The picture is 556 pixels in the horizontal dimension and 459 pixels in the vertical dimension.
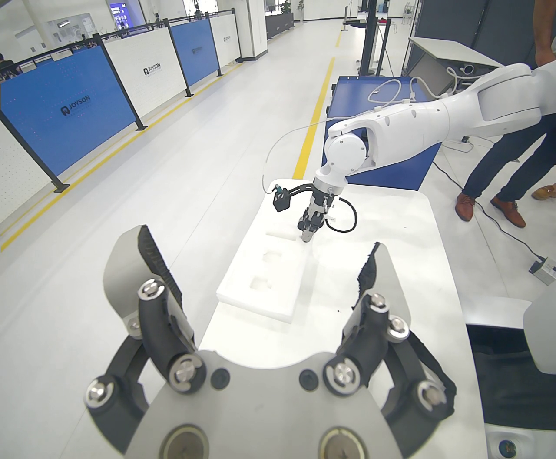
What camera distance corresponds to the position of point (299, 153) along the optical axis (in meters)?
2.15

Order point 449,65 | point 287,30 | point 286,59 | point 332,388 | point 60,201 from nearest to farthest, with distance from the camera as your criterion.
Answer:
point 332,388 → point 449,65 → point 60,201 → point 286,59 → point 287,30

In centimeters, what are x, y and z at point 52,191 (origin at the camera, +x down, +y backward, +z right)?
(-47.7, -220.5, -243.2)

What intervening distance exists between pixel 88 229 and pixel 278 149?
6.350ft

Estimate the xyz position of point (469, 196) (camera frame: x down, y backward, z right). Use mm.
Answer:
(-275, -1451, 1503)

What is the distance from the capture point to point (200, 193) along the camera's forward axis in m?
1.88

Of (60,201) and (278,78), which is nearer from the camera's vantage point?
(60,201)

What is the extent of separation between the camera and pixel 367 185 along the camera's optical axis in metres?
0.88

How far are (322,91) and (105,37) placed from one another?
120.50 inches

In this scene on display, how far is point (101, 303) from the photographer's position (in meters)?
1.24

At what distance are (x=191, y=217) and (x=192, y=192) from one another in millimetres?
340

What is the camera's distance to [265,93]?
11.475ft

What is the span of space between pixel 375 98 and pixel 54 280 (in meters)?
2.27

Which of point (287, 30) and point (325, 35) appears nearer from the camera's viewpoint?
point (325, 35)

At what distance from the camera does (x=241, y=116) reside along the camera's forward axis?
9.668ft

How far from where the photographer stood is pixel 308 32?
6.36 metres

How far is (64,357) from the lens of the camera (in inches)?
40.71
